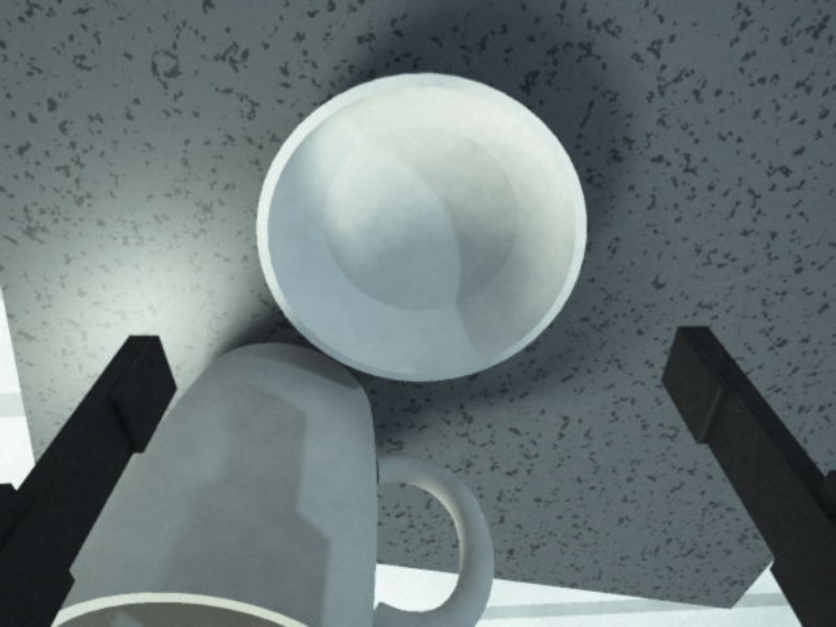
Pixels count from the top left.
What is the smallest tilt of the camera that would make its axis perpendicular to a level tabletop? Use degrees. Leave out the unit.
30
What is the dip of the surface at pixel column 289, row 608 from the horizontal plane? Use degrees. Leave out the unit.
90
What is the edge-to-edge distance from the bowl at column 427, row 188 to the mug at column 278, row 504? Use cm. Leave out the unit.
1.3
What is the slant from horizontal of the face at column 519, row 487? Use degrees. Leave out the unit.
0
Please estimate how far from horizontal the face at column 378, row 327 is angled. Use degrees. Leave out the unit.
39
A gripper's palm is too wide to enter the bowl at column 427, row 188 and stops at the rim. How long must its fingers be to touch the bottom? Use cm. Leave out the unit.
1.8
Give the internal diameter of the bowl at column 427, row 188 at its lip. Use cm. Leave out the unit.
8.4
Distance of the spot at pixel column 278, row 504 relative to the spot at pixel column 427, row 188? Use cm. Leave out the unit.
9.5
